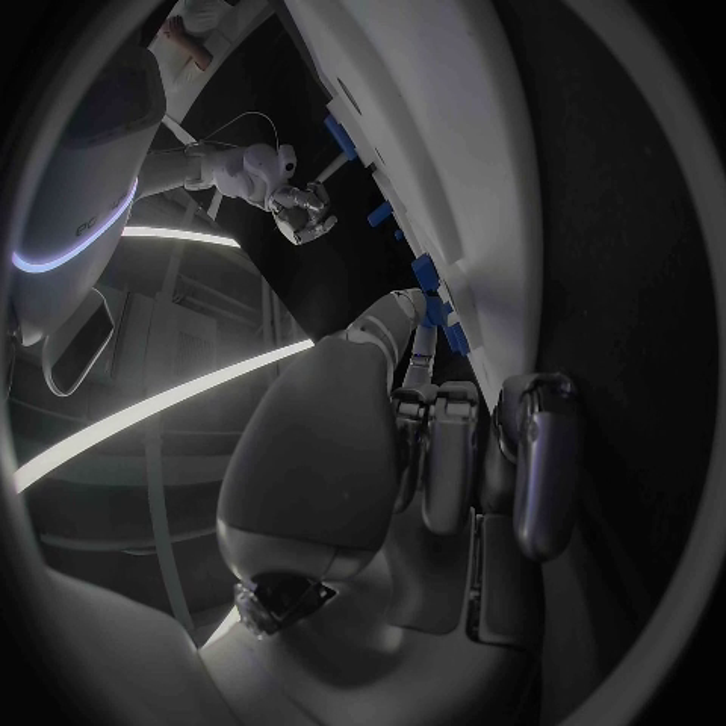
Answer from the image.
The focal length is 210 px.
From the camera's point of view, is the spot at pixel column 285, row 271 more than 82 centimetres away?
[1] Yes
[2] No
Answer:
1
What's the camera depth reading for the spot at pixel column 238, row 392?
[1] 390 centimetres
[2] 233 centimetres
Answer:
2
Farther one, the spot at pixel column 204, row 282 or the spot at pixel column 203, row 545?
[1] the spot at pixel column 203, row 545
[2] the spot at pixel column 204, row 282
Answer:
2
Please report the distance between the lens and the spot at pixel column 247, row 397.
[1] 242 centimetres
[2] 61 centimetres
[3] 481 centimetres
[4] 122 centimetres
Answer:
1
